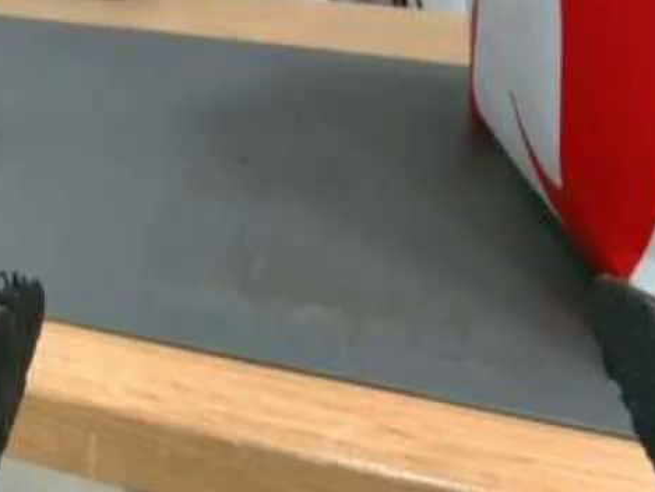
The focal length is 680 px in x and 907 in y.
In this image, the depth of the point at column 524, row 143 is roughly 32 centimeters.
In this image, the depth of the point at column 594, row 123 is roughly 25 centimeters.
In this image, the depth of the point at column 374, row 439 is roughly 20 centimeters.
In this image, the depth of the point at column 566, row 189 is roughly 28 centimeters.
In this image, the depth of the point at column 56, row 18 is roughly 64 centimeters.
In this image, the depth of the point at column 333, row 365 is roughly 23 centimeters.
